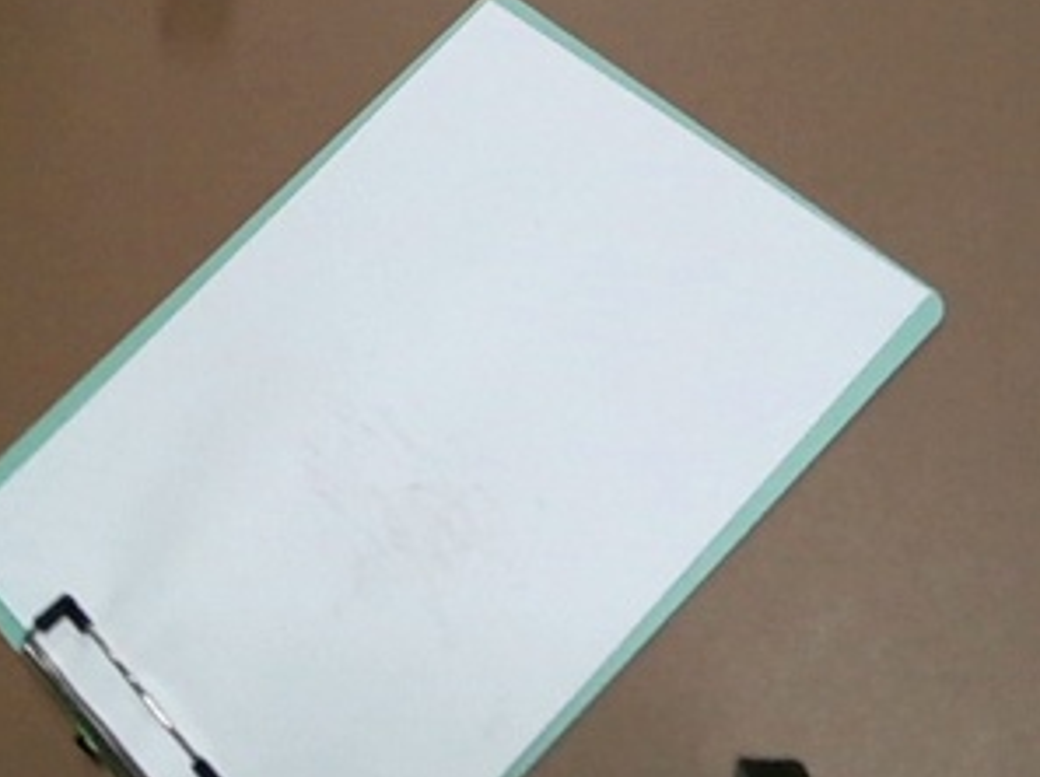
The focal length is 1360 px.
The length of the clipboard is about 12.1 inches.
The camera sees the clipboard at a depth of 18.5 inches.
